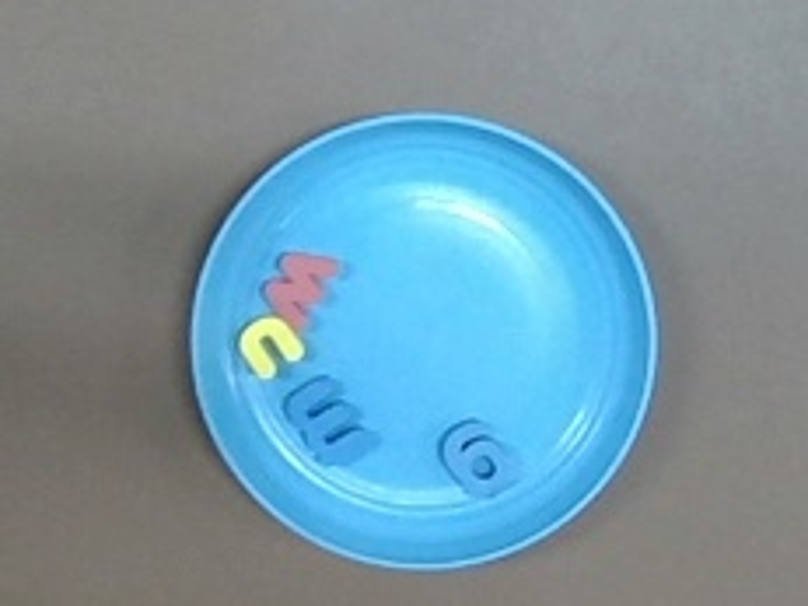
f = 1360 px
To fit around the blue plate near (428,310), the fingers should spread 20 centimeters.
